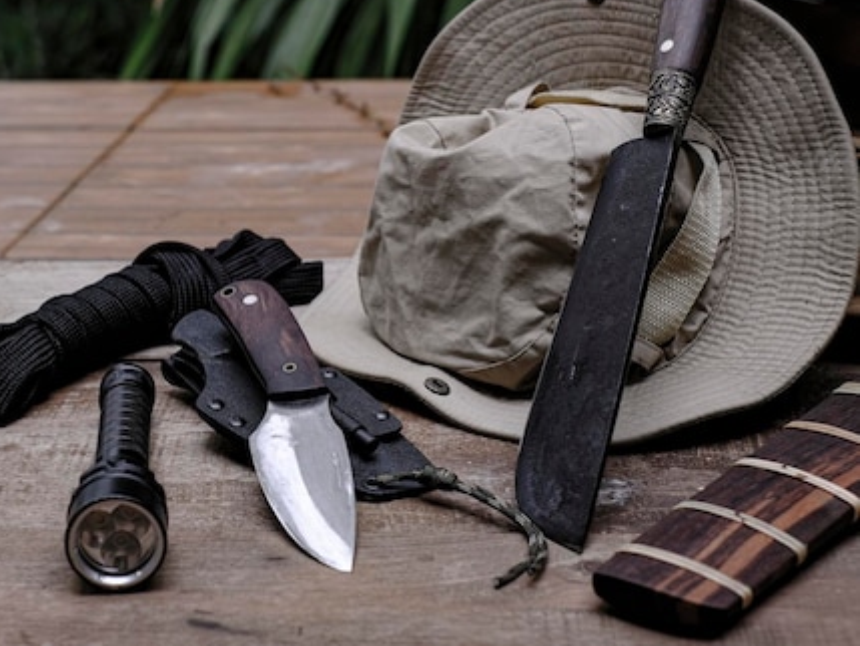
Q: How far into the scene is the machete at pixel (630, 229), counting from the camera in m?
A: ~1.41m
Q: How much more depth does point (403, 157) have than the black flashlight at pixel (119, 490) in m?
A: ~0.20m
Q: Straight-line distance, the flashlight lens at pixel (115, 544) to the black flashlight at pixel (119, 490) in m?
A: ~0.03m
Q: Camera distance of the flashlight lens at pixel (115, 544) in m?
A: ~1.32m
Q: Could you estimate how far point (670, 81) is from the camera in m?
A: ~1.46m
